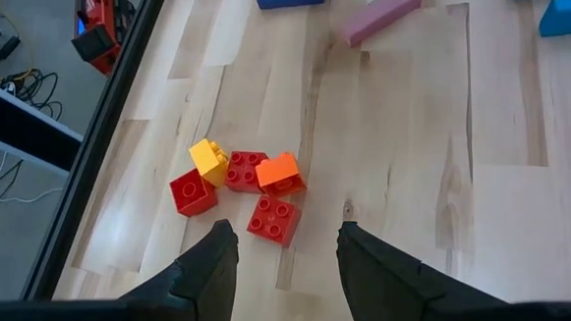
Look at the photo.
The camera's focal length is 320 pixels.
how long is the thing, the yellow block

41 mm

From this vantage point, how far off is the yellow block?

274 mm

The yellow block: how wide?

26 mm

